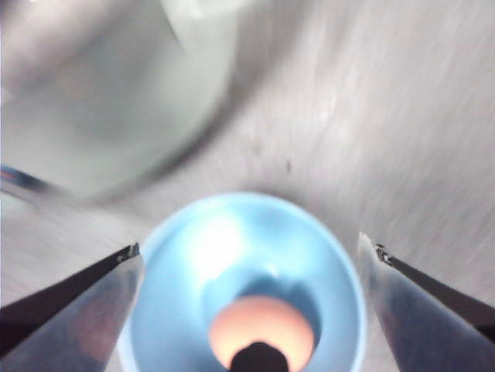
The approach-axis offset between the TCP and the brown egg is 32 mm.
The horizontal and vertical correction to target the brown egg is 7 mm right and 61 mm down.
